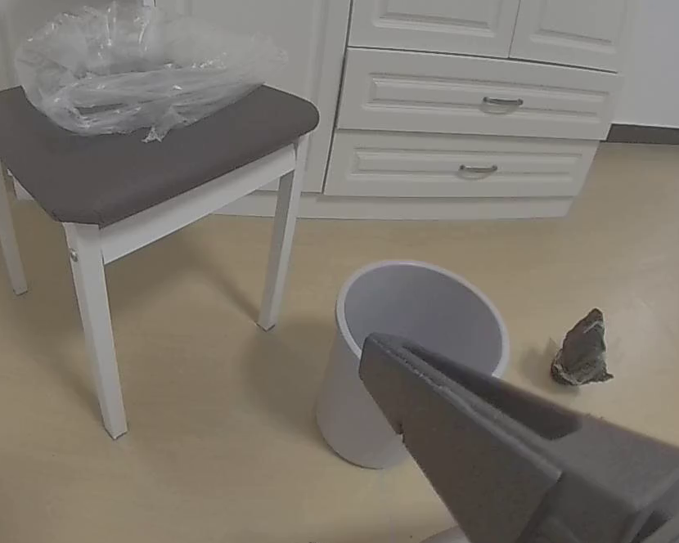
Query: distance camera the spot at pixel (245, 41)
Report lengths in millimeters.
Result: Approximately 567 mm
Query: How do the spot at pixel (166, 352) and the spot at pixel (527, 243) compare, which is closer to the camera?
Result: The spot at pixel (166, 352)
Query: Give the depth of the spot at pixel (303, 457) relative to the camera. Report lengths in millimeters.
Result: Approximately 659 mm
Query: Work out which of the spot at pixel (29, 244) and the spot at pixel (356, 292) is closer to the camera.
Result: The spot at pixel (356, 292)
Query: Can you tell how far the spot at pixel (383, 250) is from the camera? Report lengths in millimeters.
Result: Approximately 1069 mm
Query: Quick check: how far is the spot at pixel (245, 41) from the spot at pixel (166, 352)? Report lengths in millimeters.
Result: Approximately 541 mm
